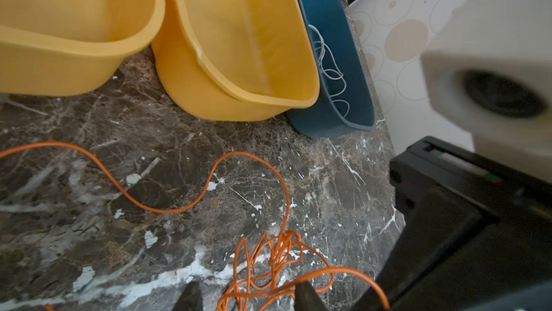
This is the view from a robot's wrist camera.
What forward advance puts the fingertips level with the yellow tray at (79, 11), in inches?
4.9 inches
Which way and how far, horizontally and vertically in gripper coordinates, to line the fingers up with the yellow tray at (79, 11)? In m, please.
0.111 metres left; 0.101 metres up
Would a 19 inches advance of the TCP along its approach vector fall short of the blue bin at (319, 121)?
no
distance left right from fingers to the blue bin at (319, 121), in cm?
8.8 centimetres right
